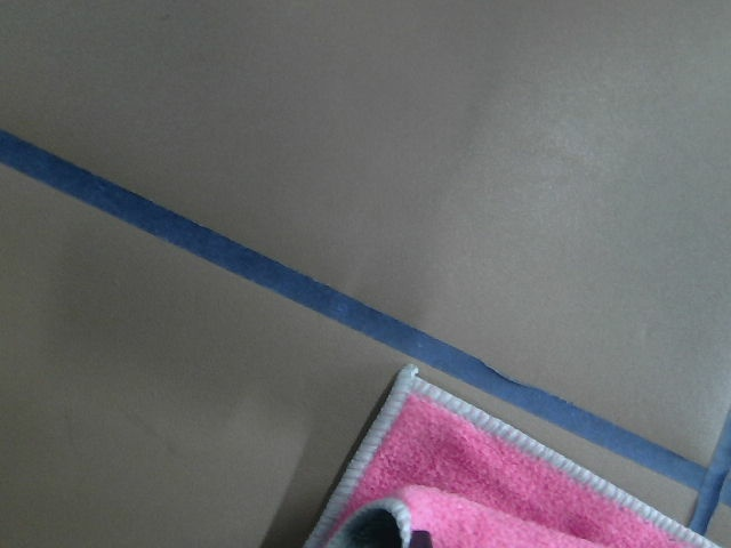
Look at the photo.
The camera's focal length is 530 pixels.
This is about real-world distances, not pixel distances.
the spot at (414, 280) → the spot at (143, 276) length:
9.8 cm
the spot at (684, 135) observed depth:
22.7 cm
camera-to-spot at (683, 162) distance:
22.6 cm
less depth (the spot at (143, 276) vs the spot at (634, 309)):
The spot at (143, 276)
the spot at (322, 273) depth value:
19.7 cm
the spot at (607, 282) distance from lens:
21.8 cm
